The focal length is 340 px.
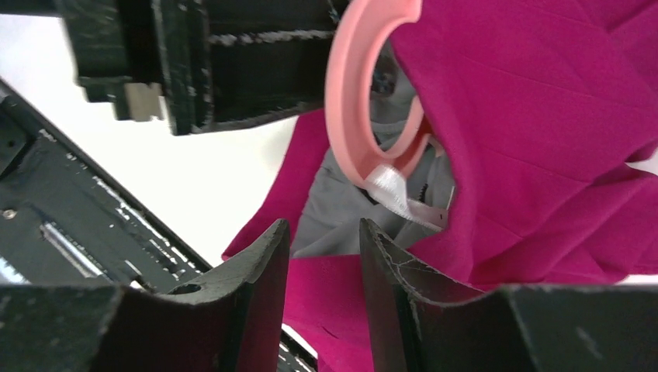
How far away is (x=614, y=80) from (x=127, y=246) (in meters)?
0.382

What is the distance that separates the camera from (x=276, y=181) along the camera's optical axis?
0.280 meters

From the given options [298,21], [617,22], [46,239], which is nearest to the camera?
[298,21]

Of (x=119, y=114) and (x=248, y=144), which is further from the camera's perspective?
(x=248, y=144)

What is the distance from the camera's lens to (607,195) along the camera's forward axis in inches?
8.72

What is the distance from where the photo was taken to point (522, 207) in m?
0.203

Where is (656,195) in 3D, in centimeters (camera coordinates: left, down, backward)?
(-25.1, 0.6, -25.4)

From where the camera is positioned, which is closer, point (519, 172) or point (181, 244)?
point (519, 172)

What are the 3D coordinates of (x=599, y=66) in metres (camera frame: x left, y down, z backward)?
(-0.157, -0.070, -0.192)

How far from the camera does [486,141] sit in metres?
0.206

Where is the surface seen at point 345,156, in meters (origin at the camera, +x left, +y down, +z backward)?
(-0.007, -0.011, -0.119)

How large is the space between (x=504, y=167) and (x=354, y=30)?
149 mm

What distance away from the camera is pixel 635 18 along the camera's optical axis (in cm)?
25.2

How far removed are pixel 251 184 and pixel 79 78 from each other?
0.228 metres

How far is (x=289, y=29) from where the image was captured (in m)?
0.095

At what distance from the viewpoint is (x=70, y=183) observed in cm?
30.8

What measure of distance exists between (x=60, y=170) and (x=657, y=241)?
0.510m

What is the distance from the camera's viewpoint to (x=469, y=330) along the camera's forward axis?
0.042 metres

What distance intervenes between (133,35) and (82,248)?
12.09 inches

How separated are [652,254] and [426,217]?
0.742ft

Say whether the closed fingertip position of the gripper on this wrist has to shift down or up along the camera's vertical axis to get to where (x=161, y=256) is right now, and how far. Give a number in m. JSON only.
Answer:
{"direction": "down", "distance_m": 0.046}

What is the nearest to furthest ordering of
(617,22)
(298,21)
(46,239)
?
(298,21) → (617,22) → (46,239)

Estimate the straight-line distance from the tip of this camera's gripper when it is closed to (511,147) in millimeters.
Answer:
131

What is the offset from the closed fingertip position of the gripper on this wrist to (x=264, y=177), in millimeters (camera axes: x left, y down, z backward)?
(53, -26, -147)

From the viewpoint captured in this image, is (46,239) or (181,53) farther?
(46,239)

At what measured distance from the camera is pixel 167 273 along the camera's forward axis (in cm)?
30.1

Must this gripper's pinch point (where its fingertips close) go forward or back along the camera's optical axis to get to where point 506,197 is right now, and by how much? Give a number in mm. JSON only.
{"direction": "forward", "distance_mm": 56}
